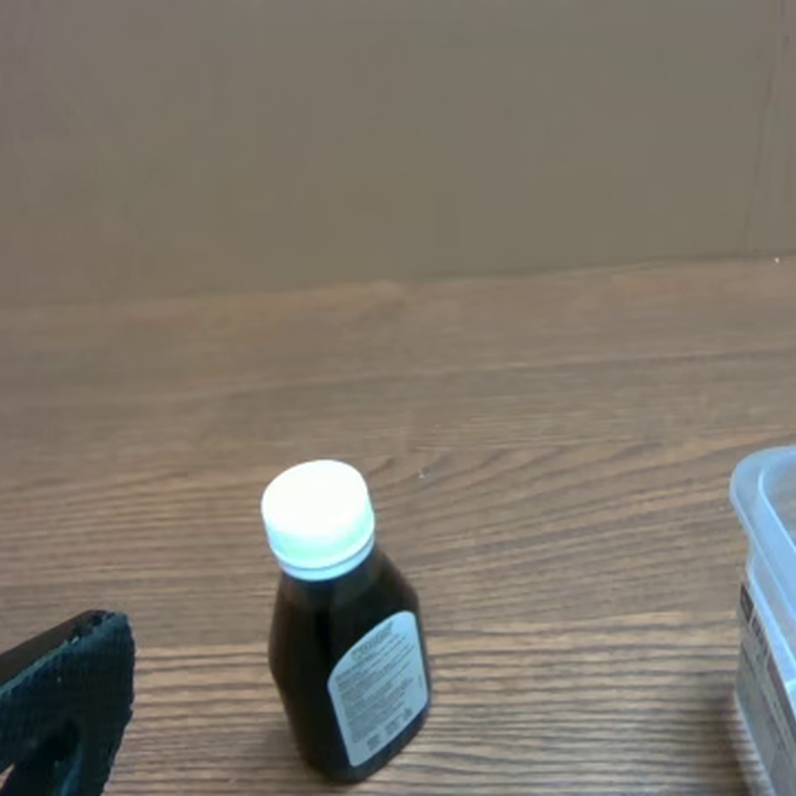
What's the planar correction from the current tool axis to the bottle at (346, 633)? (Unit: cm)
3.6 to the left and 8.0 down
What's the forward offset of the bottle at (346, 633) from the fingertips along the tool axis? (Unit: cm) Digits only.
8.6
